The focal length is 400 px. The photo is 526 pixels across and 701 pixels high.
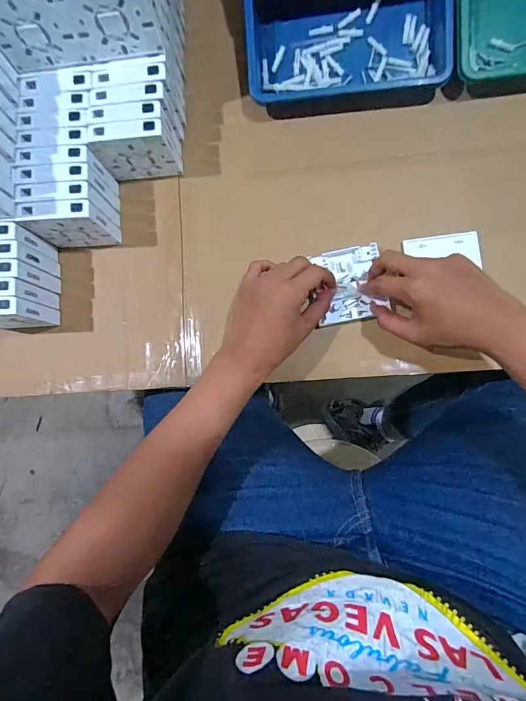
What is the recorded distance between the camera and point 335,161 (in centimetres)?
51.6

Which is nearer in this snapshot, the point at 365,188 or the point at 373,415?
the point at 365,188

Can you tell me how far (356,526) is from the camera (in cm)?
40.9

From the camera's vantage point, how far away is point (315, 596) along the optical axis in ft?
1.067

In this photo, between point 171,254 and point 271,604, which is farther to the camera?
point 171,254

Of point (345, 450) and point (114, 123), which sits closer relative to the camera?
point (114, 123)

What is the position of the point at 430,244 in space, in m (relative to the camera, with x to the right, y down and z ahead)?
(0.202, -0.128, 0.487)

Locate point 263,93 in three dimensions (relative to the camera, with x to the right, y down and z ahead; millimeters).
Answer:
(0, -326, 513)

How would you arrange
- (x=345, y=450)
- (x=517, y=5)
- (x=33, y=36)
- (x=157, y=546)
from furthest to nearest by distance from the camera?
(x=345, y=450), (x=517, y=5), (x=33, y=36), (x=157, y=546)

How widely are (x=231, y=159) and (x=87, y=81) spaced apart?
180 millimetres

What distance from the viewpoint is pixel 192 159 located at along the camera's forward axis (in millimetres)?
533

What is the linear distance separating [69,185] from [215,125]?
204mm

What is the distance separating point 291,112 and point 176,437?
432 mm

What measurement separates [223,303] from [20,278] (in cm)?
23.4

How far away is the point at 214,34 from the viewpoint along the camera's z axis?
0.537 meters

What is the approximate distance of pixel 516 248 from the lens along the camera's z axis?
46.5 centimetres

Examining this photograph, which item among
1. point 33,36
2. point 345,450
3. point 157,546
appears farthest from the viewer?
point 345,450

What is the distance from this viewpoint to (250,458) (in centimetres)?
46.3

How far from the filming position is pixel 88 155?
1.504 feet

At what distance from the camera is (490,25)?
0.483 meters

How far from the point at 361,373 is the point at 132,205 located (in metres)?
0.377

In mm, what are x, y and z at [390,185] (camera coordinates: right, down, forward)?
(162, -209, 511)

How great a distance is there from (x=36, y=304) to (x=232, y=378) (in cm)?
26.3
